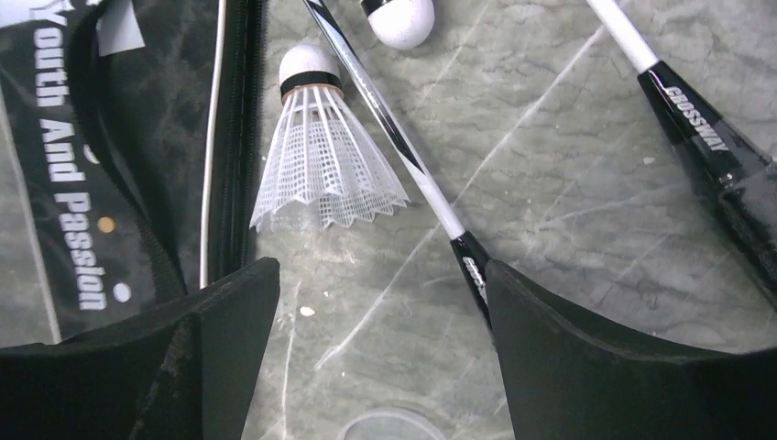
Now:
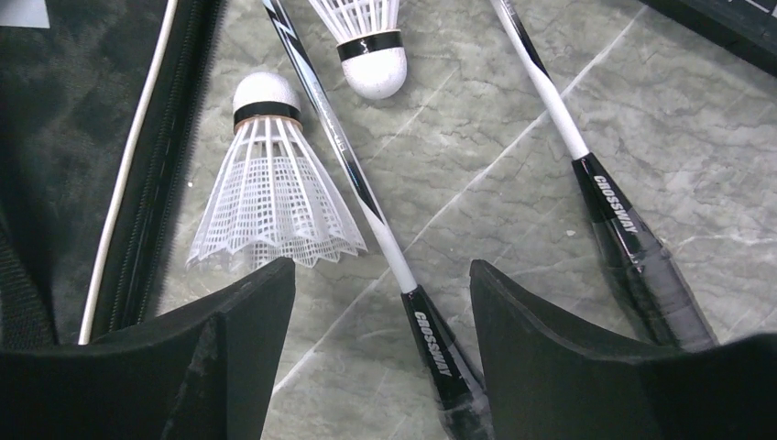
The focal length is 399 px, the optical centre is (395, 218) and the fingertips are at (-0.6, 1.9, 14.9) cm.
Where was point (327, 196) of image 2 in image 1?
[358, 153]
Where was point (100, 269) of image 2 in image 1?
[205, 234]
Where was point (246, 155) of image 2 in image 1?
[286, 125]
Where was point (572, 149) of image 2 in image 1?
[635, 62]
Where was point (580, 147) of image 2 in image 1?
[644, 57]
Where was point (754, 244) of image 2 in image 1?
out of view
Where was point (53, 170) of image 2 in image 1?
[165, 160]
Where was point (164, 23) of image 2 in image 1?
[219, 17]
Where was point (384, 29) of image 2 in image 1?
out of view
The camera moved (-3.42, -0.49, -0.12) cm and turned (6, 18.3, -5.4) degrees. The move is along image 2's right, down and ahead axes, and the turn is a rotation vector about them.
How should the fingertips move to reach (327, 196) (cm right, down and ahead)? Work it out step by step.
In image 1: (358, 153)
Lens distortion: small
With the camera's turn undone = (358, 153) rotated by (-6, -18.3, 5.4) degrees = (227, 182)
Disparity in x = 227 − 327 = -100 px
Pixels from centre = 227 − 395 = -168 px
Depth = (focal length × move right − pixels from centre × move ahead) ÷ disparity = (399 × (-3.42) − (-168) × (-0.12)) ÷ (-100) = (-1364.58 − 20.16) ÷ (-100) = -1384.74 ÷ (-100) = 13.8 cm
Right of the camera = (x − centre x) × depth ÷ focal length = (327 − 395) × 13.8 ÷ 399 = -2.4 cm
Down from the camera = (y − centre y) × depth ÷ focal length = (196 − 218) × 13.8 ÷ 399 = -0.8 cm
From the fingertips = (right, down, depth) − fingertips = (-2.4, -0.8, 13.8) − (-0.6, 1.9, 14.9) = (-1.8, -2.7, -1.1) cm
Between the fingers? no
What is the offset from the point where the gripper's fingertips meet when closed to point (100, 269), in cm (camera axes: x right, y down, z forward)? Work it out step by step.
In image 1: (205, 234)
Lens distortion: small
With the camera's turn undone = (205, 234) rotated by (-6, -18.3, 5.4) degrees = (7, 256)
Disparity in x = 7 − 100 = -93 px
Pixels from centre = 7 − 395 = -388 px
Depth = (focal length × move right − pixels from centre × move ahead) ÷ disparity = (399 × (-3.42) − (-388) × (-0.12)) ÷ (-93) = (-1364.58 − 46.56) ÷ (-93) = -1411.14 ÷ (-93) = 15.2 cm
Right of the camera ≈ -11.4 cm
Down from the camera ≈ 2.0 cm
From the fingertips = (right, down, depth) − fingertips = (-11.4, 2.0, 15.2) − (-0.6, 1.9, 14.9) = (-10.8, 0.1, 0.3) cm
Between the fingers? no
